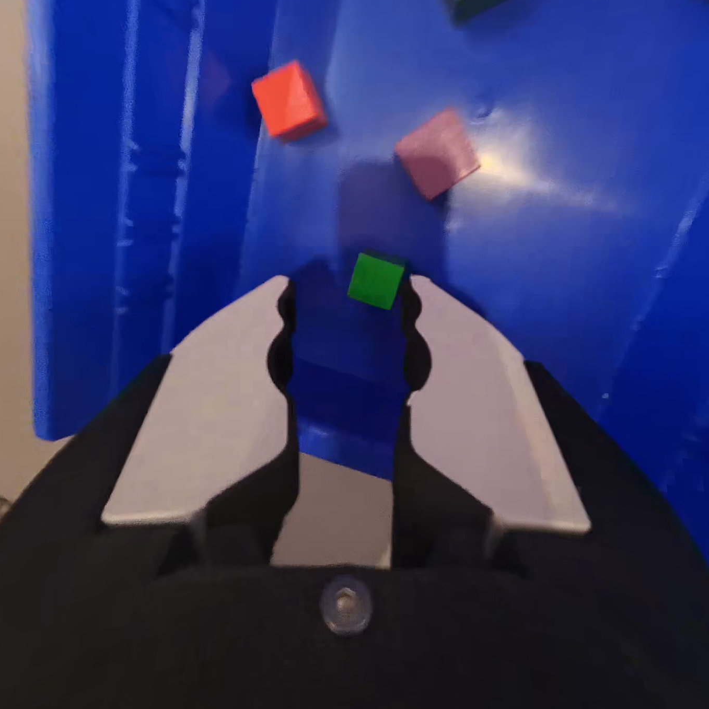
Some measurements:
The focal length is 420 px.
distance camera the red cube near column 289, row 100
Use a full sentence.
The red cube near column 289, row 100 lies at roughly 155 mm from the camera.
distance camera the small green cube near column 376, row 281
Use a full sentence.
The small green cube near column 376, row 281 lies at roughly 175 mm from the camera.
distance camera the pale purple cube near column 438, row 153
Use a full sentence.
The pale purple cube near column 438, row 153 lies at roughly 149 mm from the camera.
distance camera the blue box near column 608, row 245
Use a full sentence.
The blue box near column 608, row 245 lies at roughly 174 mm from the camera.
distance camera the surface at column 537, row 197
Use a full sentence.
The surface at column 537, row 197 lies at roughly 171 mm from the camera.
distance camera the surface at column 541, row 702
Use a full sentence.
The surface at column 541, row 702 lies at roughly 46 mm from the camera.
